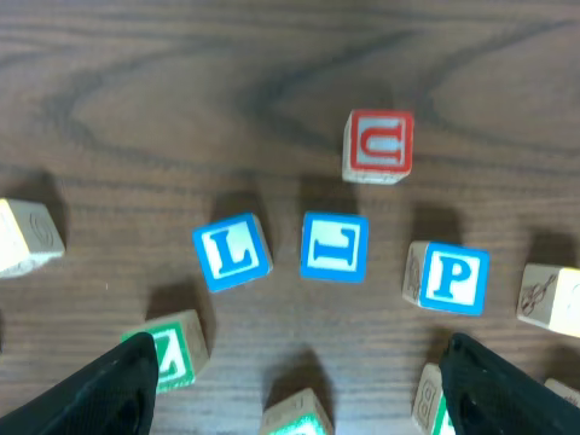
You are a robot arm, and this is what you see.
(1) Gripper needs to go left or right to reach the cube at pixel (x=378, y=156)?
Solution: Right, that's it.
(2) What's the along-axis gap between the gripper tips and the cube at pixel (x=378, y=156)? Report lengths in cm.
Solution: Approx. 11.0 centimetres.
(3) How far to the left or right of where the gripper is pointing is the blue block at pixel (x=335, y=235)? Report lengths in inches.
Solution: About 0.7 inches right.
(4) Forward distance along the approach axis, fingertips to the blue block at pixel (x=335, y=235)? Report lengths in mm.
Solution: 91 millimetres or so.
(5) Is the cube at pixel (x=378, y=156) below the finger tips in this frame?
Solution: No.
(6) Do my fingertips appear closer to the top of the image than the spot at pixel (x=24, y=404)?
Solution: Yes.
